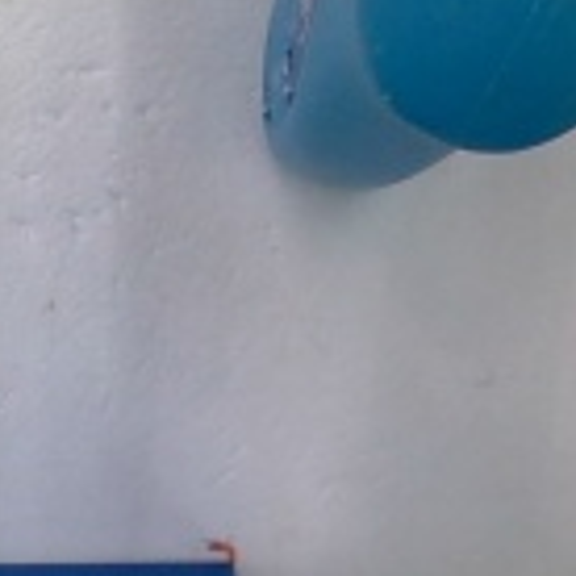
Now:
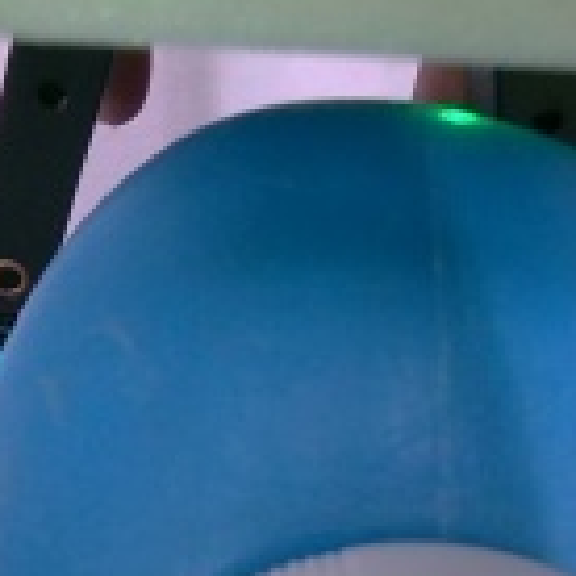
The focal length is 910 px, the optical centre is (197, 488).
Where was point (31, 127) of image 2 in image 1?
moved
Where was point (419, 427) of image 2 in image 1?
out of view
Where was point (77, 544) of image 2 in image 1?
out of view
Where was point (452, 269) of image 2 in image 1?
out of view
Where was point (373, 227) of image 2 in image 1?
out of view
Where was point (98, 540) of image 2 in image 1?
out of view
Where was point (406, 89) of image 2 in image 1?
out of view
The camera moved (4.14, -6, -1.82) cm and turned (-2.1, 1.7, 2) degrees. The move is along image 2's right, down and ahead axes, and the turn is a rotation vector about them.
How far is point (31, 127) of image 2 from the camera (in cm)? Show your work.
Same point in image 1: it moved, so can't triangulate
Depth ≈ 10.6 cm
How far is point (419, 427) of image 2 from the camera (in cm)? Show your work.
Same point in image 1: out of view, so can't triangulate
Depth ≈ 7.7 cm
